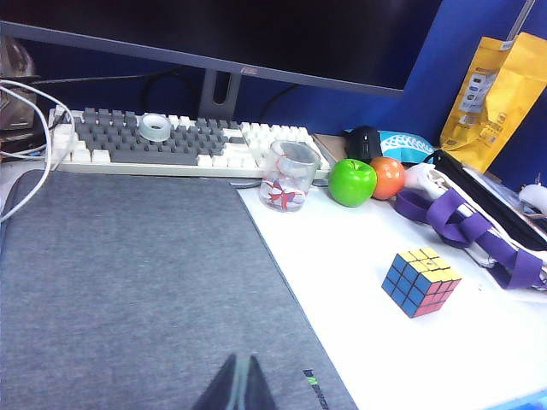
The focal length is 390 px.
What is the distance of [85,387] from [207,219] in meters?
0.248

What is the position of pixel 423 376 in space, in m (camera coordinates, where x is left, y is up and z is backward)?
(-0.146, -0.175, -0.400)

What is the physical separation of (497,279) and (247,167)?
416 mm

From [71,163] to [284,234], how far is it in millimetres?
295

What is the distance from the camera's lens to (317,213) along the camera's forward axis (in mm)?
620

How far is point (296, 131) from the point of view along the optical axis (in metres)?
0.739

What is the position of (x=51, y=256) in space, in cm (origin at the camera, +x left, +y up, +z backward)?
(22.0, -4.9, -37.5)

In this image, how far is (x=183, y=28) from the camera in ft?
1.680

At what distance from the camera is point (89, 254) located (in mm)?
391

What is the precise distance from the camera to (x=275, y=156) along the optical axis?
560mm

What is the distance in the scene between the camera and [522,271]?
547mm

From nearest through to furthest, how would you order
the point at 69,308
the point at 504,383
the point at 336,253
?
the point at 69,308
the point at 504,383
the point at 336,253

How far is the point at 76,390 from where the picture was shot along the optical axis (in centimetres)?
27.4

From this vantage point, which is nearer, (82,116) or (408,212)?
(82,116)

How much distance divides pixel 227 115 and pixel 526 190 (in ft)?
1.874

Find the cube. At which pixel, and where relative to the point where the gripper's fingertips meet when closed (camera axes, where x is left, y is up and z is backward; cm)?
(420, 281), offset (-17.1, -5.0, -35.8)

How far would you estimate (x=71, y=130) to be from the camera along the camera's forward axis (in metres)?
0.540

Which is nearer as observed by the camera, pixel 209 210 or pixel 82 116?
pixel 209 210
